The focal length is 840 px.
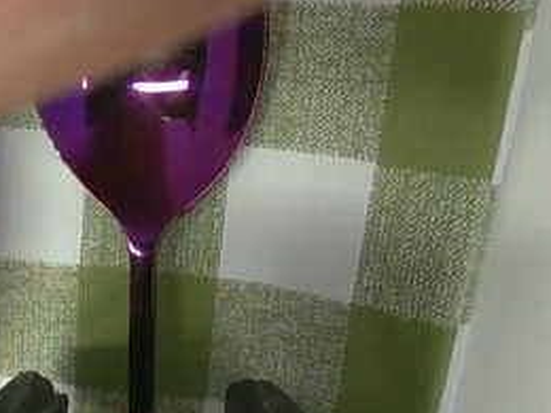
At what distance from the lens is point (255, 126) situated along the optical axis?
0.469 ft

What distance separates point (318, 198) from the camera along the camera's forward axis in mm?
143

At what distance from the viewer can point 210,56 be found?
0.134 metres

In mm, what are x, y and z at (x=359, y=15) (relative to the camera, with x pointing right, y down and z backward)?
(13, -30, -137)

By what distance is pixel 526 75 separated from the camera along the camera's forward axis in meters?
0.144

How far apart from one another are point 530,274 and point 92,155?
0.078m

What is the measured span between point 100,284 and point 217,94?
4.1cm

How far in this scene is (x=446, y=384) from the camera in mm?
144

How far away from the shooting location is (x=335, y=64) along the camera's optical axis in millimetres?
139

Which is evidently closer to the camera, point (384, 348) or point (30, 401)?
point (30, 401)

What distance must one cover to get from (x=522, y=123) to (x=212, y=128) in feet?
0.167

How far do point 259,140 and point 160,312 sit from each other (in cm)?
3.6

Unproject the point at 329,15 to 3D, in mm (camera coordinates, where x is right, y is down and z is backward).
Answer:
(8, -30, -138)

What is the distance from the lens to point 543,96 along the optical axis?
144 millimetres

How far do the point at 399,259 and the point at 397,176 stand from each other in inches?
0.53

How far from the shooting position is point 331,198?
0.469 feet

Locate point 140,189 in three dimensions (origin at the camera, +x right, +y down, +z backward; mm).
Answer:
(-23, -3, -139)

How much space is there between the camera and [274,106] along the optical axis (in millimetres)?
142
